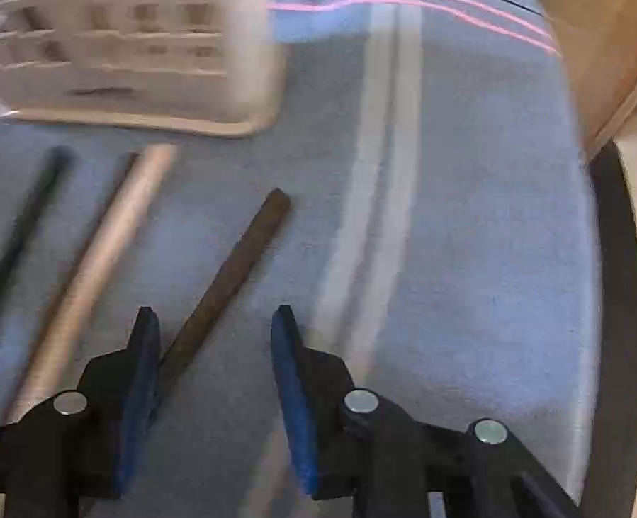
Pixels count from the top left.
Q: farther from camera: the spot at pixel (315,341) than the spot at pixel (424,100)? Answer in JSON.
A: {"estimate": false}
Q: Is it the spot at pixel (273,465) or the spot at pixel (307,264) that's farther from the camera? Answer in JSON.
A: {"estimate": "spot at pixel (307,264)"}
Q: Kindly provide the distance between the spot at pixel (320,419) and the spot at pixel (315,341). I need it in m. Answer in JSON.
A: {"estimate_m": 0.049}
